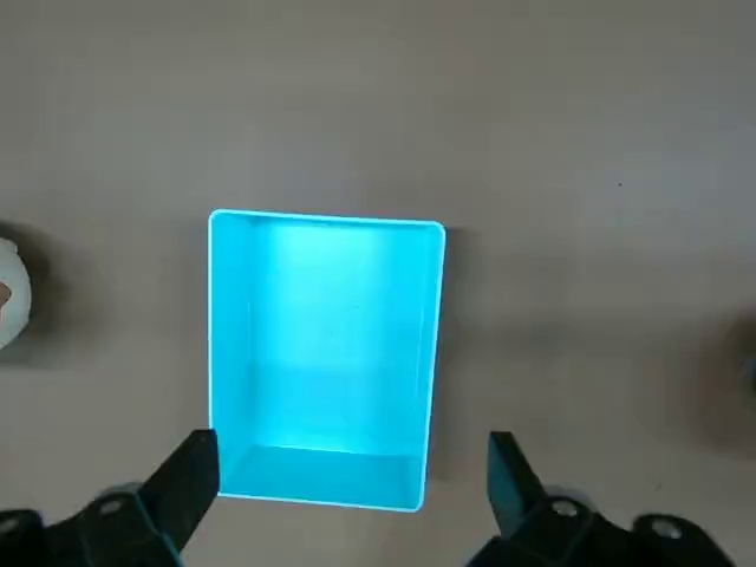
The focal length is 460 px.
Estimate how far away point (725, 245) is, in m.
0.54
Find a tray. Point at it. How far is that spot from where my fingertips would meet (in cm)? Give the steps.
Where the fingertips would meet: pixel (355, 438), depth ~ 15.6 cm
Tray: pixel (326, 353), depth ~ 58.3 cm
Ahead = object depth - fingertip depth = 58.3 - 15.6 = 42.7 cm
Right of the fingertips ~ -5.9 cm
Down from the fingertips ~ 3.0 cm
Total distance = sqrt(ahead**2 + right**2 + down**2) = sqrt(42.7**2 + (-5.9)**2 + 3.0**2) = 43.2 cm
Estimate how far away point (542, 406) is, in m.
0.58
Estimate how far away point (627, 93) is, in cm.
51.9
